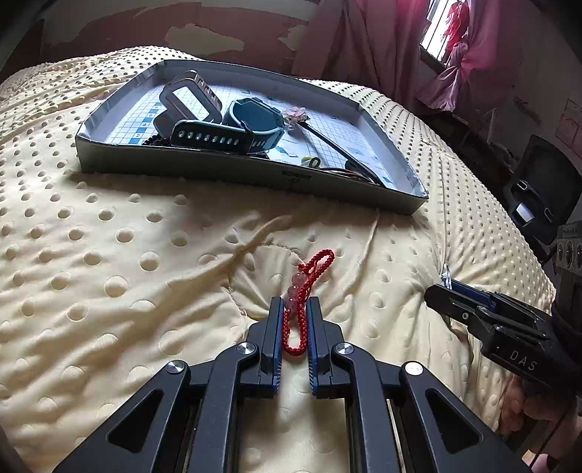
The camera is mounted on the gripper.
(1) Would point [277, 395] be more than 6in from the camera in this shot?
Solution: No
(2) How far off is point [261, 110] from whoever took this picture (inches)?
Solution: 6.9
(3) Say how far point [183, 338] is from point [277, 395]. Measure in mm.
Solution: 46
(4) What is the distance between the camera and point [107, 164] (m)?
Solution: 0.118
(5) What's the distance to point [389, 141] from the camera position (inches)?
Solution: 11.5
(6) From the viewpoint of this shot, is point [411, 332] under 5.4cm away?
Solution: No
